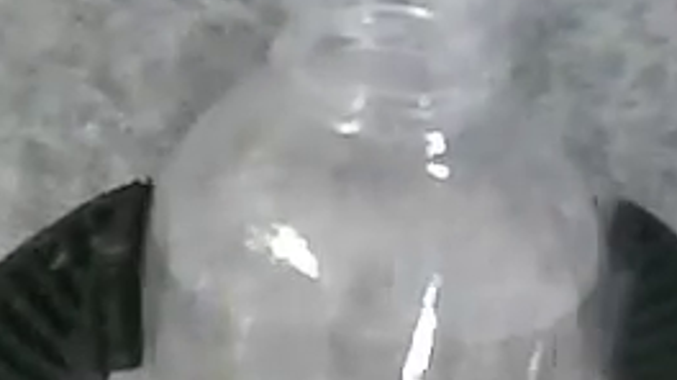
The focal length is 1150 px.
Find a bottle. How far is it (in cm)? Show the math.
Position in the image: (375, 278)
Opposite edges: (147, 278), (598, 278)
Size in the image = 598 − 147 = 451 px
Physical size ≈ 4.7 cm
Depth = focal length × physical size / size in the image = 1150 × 4.7 / 451 = 12.0 cm
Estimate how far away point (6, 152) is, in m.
0.126
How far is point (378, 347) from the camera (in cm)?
12.2
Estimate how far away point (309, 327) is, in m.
0.122
